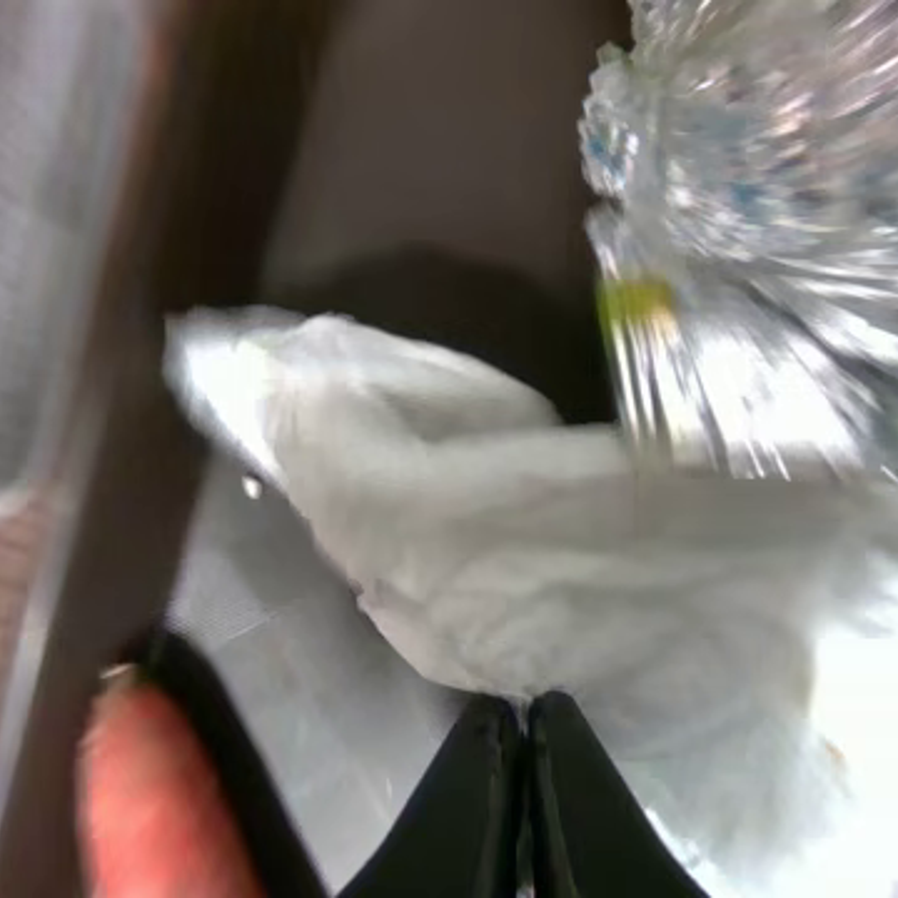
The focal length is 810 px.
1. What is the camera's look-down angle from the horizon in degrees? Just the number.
82
